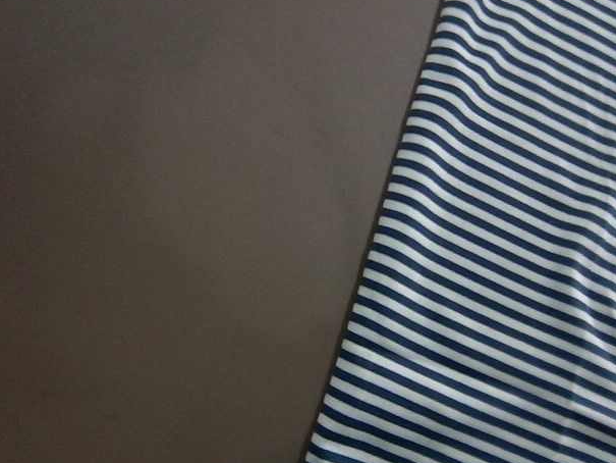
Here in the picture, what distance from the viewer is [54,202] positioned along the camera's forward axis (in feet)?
0.56

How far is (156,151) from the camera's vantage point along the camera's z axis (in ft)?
0.58

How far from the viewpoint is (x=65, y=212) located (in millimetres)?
170

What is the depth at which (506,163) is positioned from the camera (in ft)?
0.68

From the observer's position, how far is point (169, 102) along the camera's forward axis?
7.00 inches

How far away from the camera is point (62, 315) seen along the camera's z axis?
0.546 ft
